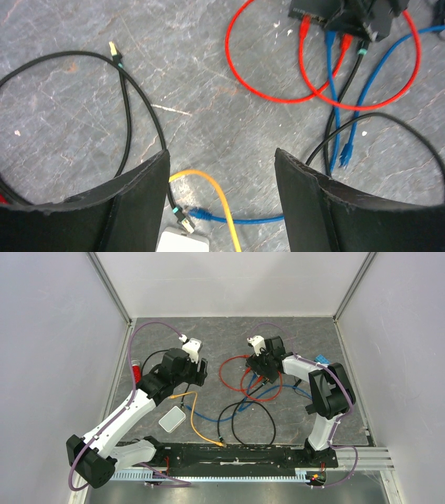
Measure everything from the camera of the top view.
> Left or right: where is the blue plug at pixel (199, 213) relative to the jaws?
left
> How deep is the blue plug at pixel (199, 213) relative to the fingertips, in the gripper's pointing direction?
0.033m
